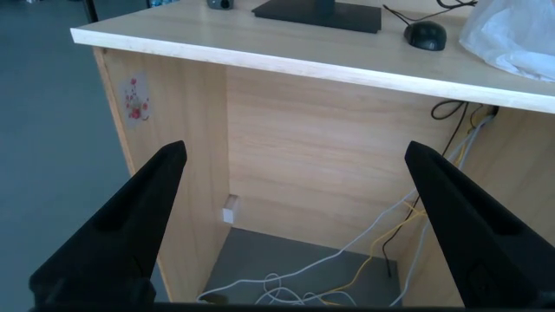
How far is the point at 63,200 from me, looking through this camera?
52.0 inches
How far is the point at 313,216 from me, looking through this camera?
48.0 inches
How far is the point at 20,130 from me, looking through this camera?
62.9 inches
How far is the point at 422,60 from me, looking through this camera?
14.7 inches
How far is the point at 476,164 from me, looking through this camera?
32.3 inches
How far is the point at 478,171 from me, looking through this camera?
31.8 inches
